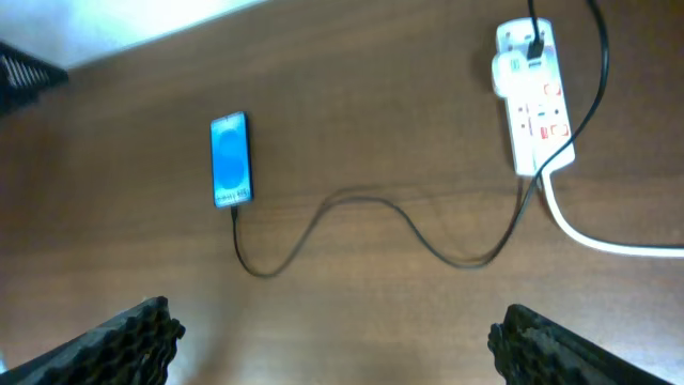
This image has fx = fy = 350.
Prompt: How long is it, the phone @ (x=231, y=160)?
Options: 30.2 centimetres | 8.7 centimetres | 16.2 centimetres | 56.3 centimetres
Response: 16.2 centimetres

